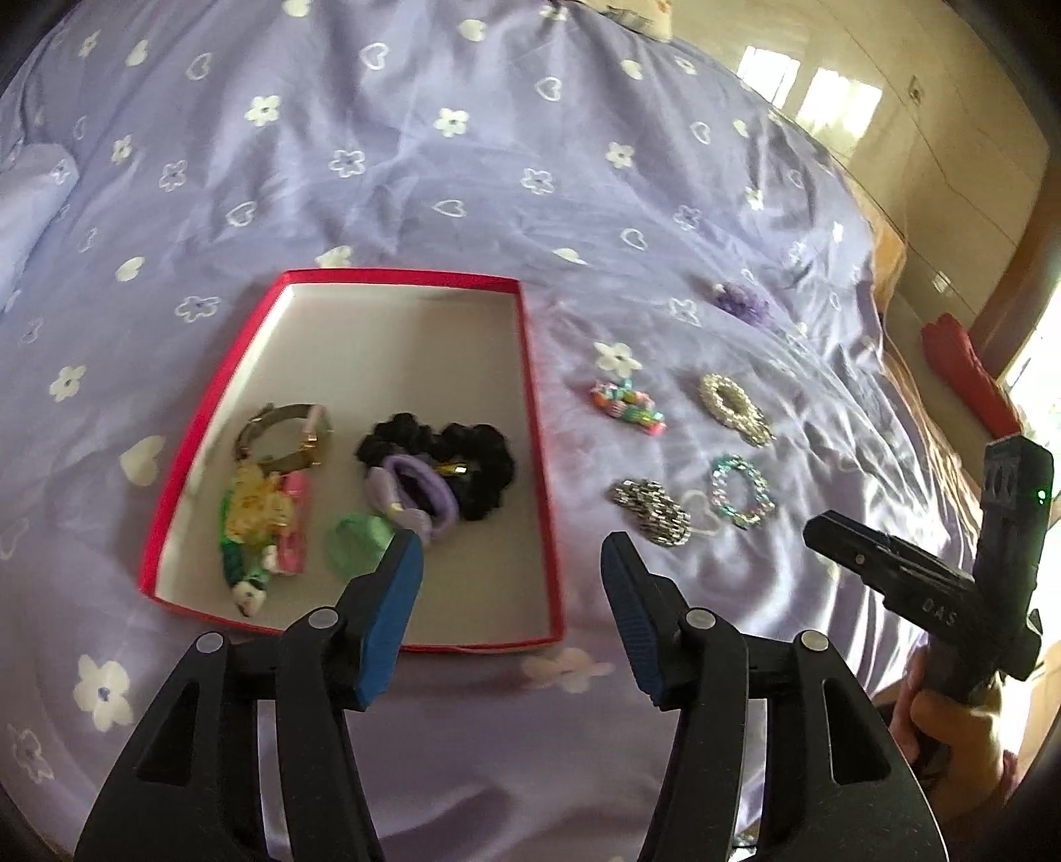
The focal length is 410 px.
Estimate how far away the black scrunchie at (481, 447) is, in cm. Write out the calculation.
Actual size ≈ 7.7 cm
Edge pixels: (383, 422), (505, 487)
Size in pixels = √((505 − 383)² + (487 − 422)²) = 138 px
Distance from the camera = focal length × actual size ÷ size in pixels = 410 × 7.7 ÷ 138 = 22.9 cm
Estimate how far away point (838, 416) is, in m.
0.373
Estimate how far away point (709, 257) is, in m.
0.529
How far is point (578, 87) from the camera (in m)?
0.412
